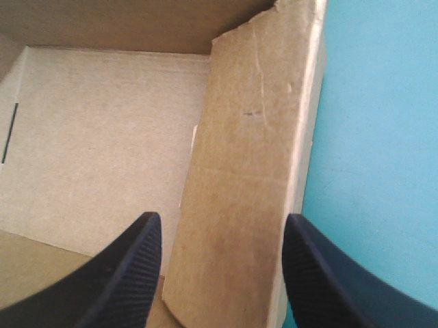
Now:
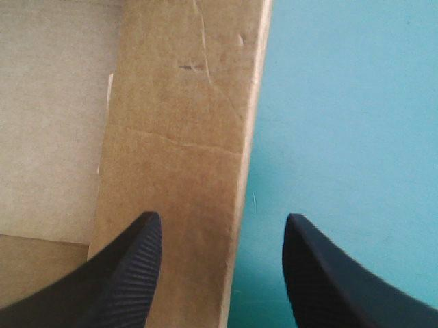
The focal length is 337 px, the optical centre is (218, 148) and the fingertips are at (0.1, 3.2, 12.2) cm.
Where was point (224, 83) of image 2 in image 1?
[276, 123]
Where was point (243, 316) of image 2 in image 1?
out of view
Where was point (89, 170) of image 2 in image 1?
[173, 208]
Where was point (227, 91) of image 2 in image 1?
[278, 130]
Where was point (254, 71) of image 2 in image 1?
[300, 111]
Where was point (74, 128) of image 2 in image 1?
[165, 172]
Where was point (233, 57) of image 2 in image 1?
[284, 102]
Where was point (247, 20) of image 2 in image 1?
[295, 71]
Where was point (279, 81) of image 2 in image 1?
[349, 134]
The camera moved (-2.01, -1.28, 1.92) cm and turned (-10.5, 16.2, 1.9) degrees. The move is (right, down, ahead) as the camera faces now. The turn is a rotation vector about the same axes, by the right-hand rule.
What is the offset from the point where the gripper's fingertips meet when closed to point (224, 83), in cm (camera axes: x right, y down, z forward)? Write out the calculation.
Match in image 1: (276, 123)
Lens distortion: small
Without the rotation = (276, 123) rotated by (10.5, -16.2, -1.9) degrees = (178, 59)
Parallax in x = 178 − 224 = -46 px
Pixels from centre = 178 − 218 = -40 px
Depth = (focal length × move right − pixels from centre × move ahead) ÷ parallax = (337 × (-2.01) − (-40) × 1.92) ÷ (-46) = (-677.37 − (-76.8)) ÷ (-46) = -600.57 ÷ (-46) = 13.1 cm
Right of the camera = (x − centre x) × depth ÷ focal length = (224 − 218) × 13.1 ÷ 337 = 0.2 cm
Down from the camera = (y − centre y) × depth ÷ focal length = (83 − 148) × 13.1 ÷ 337 = -2.5 cm
Offset = (right, down, depth) − fingertips = (0.2, -2.5, 13.1) − (0.1, 3.2, 12.2) = (0.1, -5.7, 0.9) cm
Between the fingers? no
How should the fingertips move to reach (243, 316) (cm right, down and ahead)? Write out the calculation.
Match in image 1: out of view, so can't triangulate
Estimated depth ≈ 24.1 cm
Right of the camera = (x − centre x) × depth ÷ focal length = (243 − 218) × 24.1 ÷ 337 = 1.8 cm
Down from the camera = (y − centre y) × depth ÷ focal length = (316 − 148) × 24.1 ÷ 337 = 12.0 cm
Offset = (right, down, depth) − fingertips = (1.8, 12.0, 24.1) − (0.1, 3.2, 12.2) = (1.7, 8.8, 11.9) cm
Between the fingers? no
